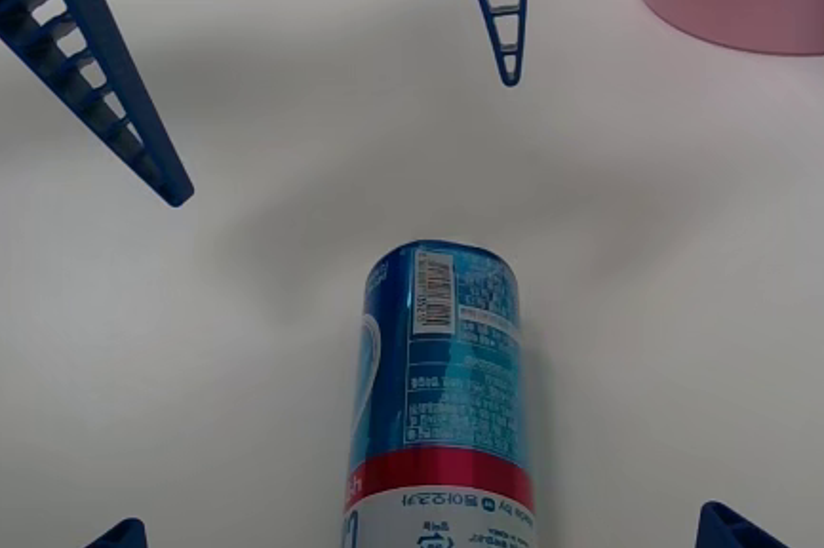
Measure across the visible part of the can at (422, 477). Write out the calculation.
Real size ~ 4.8 cm
Opposite edges: (349, 477), (529, 477)
Size in the image = 529 - 349 = 180 px
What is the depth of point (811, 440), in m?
0.238
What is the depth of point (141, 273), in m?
0.315
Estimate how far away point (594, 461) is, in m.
0.241
